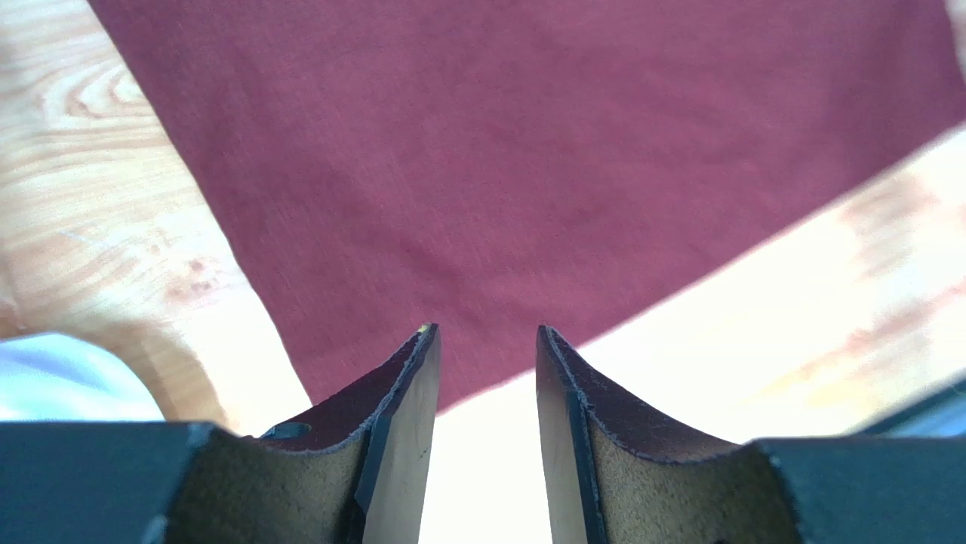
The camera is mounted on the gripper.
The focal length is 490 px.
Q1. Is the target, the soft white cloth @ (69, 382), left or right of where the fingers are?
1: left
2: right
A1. 1: left

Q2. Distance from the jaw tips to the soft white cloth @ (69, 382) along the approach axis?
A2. 1.8 cm

